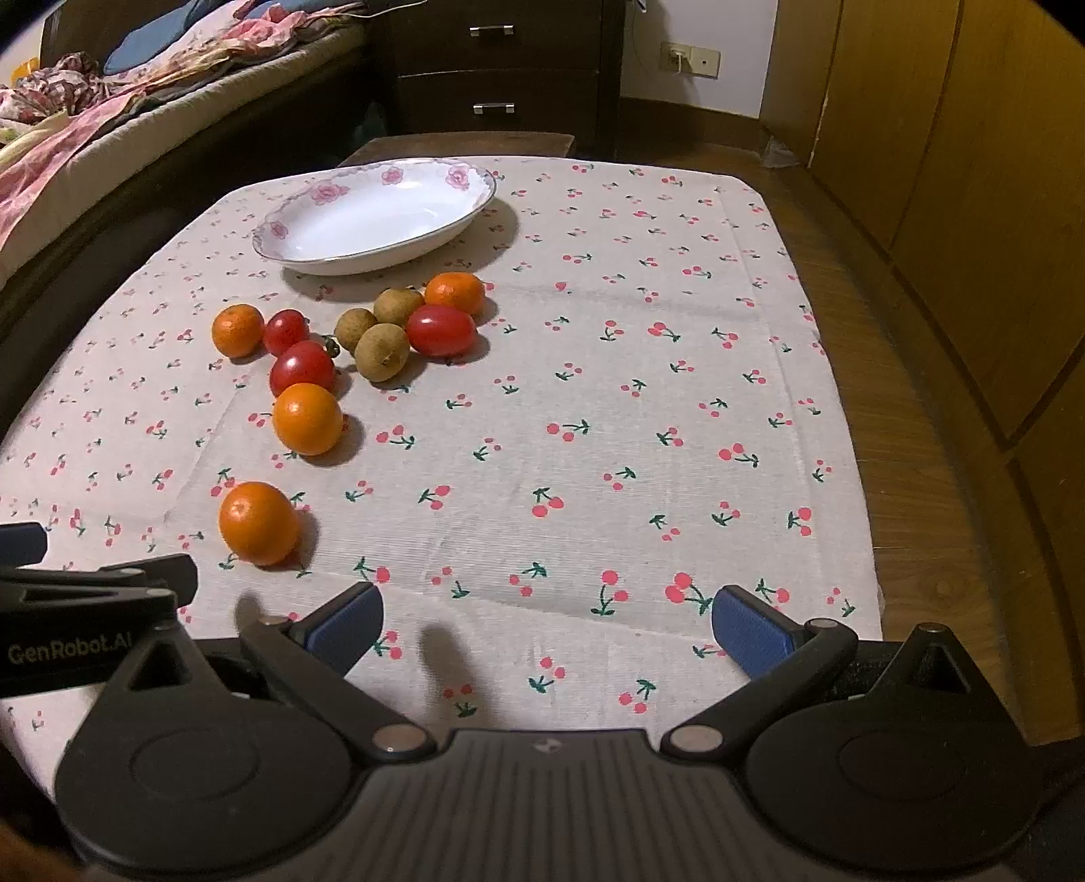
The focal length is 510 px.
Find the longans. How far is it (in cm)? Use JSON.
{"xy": [380, 334], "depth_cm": 23.9}
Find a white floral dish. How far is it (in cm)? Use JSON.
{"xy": [380, 213], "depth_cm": 36.3}
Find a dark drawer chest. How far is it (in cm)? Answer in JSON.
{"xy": [496, 75], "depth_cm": 86.2}
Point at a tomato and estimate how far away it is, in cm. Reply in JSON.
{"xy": [302, 366], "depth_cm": 23.0}
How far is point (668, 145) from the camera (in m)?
1.220
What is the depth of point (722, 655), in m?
0.169
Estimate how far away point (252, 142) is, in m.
0.543
